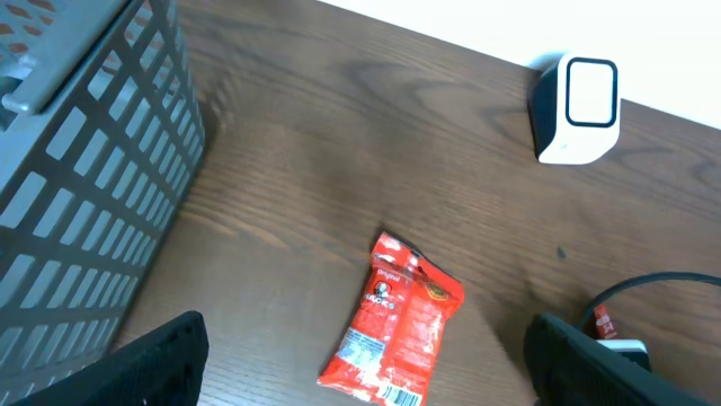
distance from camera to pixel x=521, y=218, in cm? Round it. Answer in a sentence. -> In this image, the depth of pixel x=521, y=218 is roughly 47 cm.
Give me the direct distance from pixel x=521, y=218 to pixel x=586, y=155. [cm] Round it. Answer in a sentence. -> Between pixel x=521, y=218 and pixel x=586, y=155, the distance is 12 cm.
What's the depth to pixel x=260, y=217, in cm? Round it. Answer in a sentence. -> Seen from the camera, pixel x=260, y=217 lies at a depth of 42 cm.
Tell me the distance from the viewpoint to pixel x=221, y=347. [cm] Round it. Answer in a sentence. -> The distance from the camera to pixel x=221, y=347 is 37 cm.
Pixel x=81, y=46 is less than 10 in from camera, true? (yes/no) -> Yes.
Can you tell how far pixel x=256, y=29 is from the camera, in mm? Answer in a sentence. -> From the viewpoint of this photo, pixel x=256, y=29 is 492 mm away.
